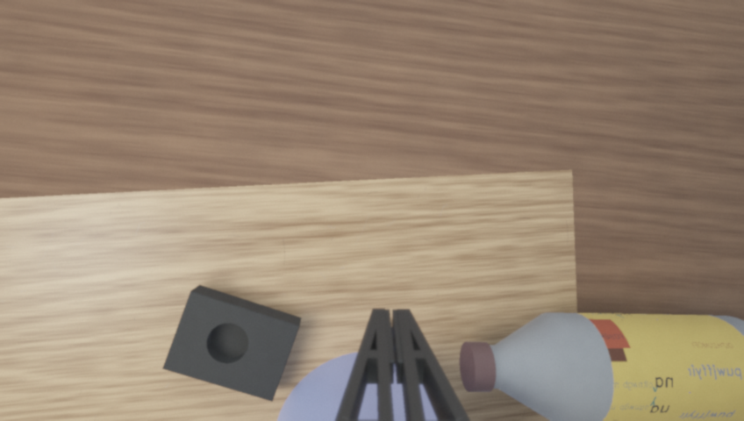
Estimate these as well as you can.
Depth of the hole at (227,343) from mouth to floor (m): 0.010 m
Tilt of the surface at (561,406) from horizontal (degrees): 39 deg
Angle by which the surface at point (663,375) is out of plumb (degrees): 77 deg
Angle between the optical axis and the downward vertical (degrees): 7 deg
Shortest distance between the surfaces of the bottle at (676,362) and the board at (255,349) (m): 0.107 m
